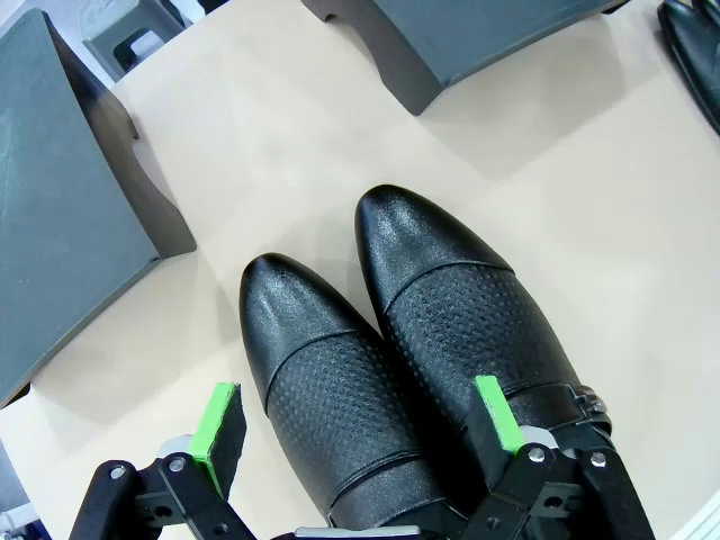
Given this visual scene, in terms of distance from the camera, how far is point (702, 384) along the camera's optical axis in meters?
0.225

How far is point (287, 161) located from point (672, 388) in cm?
32.7

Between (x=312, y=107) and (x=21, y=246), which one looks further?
(x=312, y=107)

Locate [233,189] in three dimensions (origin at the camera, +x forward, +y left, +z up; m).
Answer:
(0.278, 0.090, 0.062)

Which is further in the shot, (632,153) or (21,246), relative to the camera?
(632,153)

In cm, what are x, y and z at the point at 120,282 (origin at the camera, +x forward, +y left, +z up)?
(21.1, 14.0, -0.4)

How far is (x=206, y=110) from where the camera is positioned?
29.0cm

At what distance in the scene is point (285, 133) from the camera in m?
0.280

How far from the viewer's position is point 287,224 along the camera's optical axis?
10.67 inches

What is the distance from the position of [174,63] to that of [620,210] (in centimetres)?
38.0

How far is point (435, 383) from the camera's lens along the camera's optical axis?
0.617 ft

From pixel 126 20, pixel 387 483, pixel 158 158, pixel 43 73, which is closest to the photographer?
pixel 387 483

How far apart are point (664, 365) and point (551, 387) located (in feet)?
0.481

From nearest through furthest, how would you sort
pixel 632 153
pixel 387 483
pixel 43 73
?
pixel 387 483 < pixel 43 73 < pixel 632 153

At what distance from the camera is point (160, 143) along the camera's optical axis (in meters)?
0.291

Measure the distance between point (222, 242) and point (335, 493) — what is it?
0.182 metres

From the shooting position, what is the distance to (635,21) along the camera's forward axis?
26.4 cm

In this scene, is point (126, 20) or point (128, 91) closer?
point (128, 91)

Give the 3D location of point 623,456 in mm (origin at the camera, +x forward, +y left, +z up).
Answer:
(227, -187, -127)

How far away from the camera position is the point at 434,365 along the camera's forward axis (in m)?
0.191

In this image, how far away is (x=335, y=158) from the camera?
0.896ft

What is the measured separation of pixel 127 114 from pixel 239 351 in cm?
22.8

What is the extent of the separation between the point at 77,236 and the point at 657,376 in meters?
0.398
